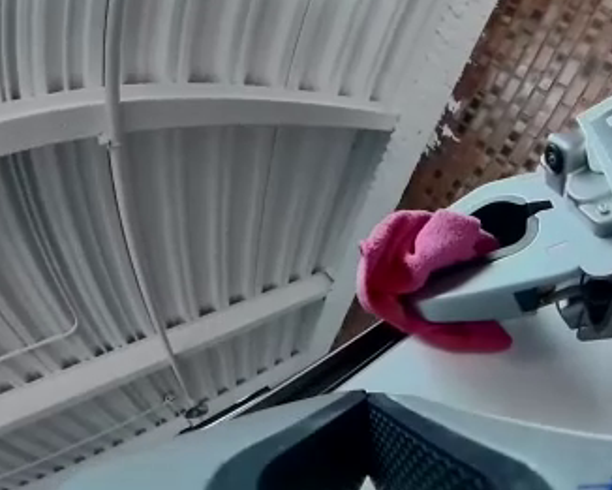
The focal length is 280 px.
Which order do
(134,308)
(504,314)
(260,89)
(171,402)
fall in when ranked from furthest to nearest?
(171,402), (134,308), (260,89), (504,314)

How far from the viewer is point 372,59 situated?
1233 mm

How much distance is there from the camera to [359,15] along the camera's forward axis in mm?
1043

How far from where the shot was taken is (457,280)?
0.13 metres

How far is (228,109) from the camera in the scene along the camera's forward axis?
97.1 centimetres

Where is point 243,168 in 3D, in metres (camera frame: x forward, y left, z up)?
(1.345, 0.299, 0.354)

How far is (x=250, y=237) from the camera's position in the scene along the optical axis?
1685 millimetres

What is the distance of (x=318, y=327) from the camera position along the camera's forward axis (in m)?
2.56

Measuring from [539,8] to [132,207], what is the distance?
1.79 meters

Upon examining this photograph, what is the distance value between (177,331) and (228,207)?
2.926 ft

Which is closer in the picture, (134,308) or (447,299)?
(447,299)

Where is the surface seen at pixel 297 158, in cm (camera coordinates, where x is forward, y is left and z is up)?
(146.7, 5.4, 44.3)

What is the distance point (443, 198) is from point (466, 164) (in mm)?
202

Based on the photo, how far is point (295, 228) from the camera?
72.33 inches

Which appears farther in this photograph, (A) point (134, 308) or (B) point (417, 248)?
(A) point (134, 308)

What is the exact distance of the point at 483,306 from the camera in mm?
121

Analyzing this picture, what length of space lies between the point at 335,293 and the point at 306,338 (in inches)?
35.11

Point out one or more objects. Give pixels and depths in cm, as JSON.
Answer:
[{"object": "cloth", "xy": [419, 263], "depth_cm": 13.3}]
